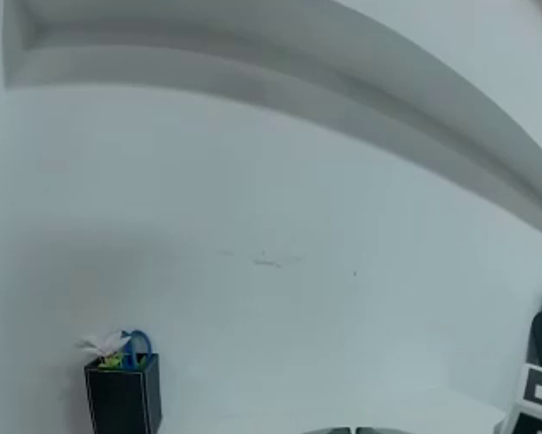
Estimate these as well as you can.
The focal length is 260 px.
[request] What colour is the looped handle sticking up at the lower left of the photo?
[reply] The looped handle is blue.
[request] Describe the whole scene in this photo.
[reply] A mostly bare white surface with a few small marks fills the view, with a grey curved band across the top. At the lower left is a dark box-shaped holder with a blue loop and something white and crumpled sticking out of it. Part of a black and white object shows at the right edge, and the tip of something dark is visible at the bottom.
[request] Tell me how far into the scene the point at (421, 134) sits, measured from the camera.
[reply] Around 0.592 m.
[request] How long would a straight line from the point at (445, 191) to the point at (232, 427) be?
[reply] Around 0.712 m.
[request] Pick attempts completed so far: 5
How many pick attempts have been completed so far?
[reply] 5 pick attempts have been completed so far.
